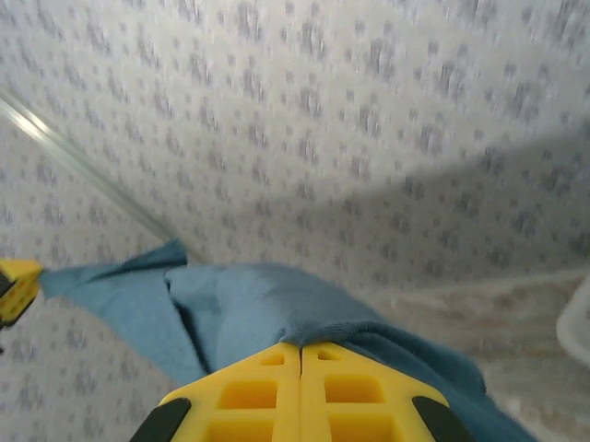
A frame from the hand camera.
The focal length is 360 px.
Depth to the surface at 210,149, please.
[A] 16 centimeters [B] 41 centimeters [C] 26 centimeters [D] 64 centimeters
D
Depth to the surface at 247,407, please.
[A] 13 centimeters [B] 7 centimeters [C] 25 centimeters
B
Depth to the surface at 328,224, please.
[A] 98 centimeters [B] 68 centimeters
B
Depth to the surface at 204,225, please.
[A] 44 centimeters [B] 83 centimeters
B
Depth to the surface at 159,17, please.
[A] 22 centimeters [B] 49 centimeters [C] 10 centimeters
B
Depth to the surface at 525,383, please.
[A] 48 centimeters [B] 69 centimeters
A
